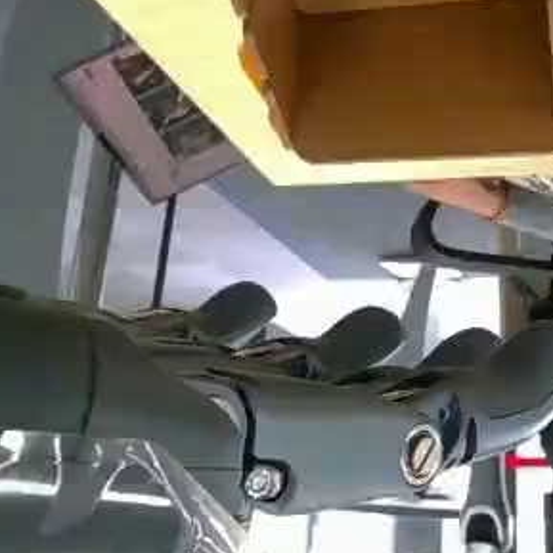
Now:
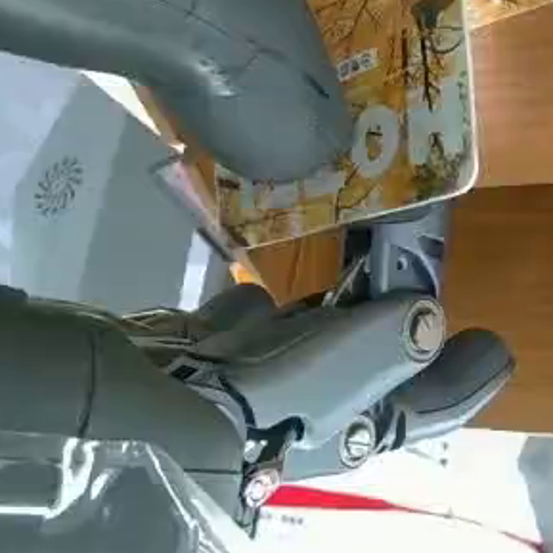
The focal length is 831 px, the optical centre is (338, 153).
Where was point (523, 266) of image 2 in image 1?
[431, 58]
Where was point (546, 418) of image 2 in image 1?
[448, 147]
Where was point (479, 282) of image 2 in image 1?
[401, 69]
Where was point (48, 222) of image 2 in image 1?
out of view
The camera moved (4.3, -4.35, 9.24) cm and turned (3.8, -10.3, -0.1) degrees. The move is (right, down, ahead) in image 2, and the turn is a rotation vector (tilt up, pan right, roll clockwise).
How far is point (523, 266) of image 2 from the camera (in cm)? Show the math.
Match in image 1: (431, 58)
Lens distortion: small
Corrected for the turn = (431, 58) rotated by (-3.8, 10.3, 0.1) degrees = (586, 111)
Parallax in y = 111 - 266 = -155 px
Pixels from centre = 111 - 153 = -42 px
Depth = (focal length * move down - pixels from centre * move ahead) / parallax = (831 * (-4.35) - (-42) * 9.24) / (-155) = (-3614.85 - (-388.08)) / (-155) = -3226.77 / (-155) = 20.8 cm
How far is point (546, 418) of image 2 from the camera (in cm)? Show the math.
Match in image 1: (448, 147)
Lens distortion: small
Corrected for the turn = (448, 147) rotated by (-3.8, 10.3, 0.1) degrees = (606, 204)
Parallax in y = 204 - 418 = -214 px
Pixels from centre = 204 - 153 = 51 px
Depth = (focal length * move down - pixels from centre * move ahead) / parallax = (831 * (-4.35) - 51 * 9.24) / (-214) = (-3614.85 - 471.24) / (-214) = -4086.09 / (-214) = 19.1 cm
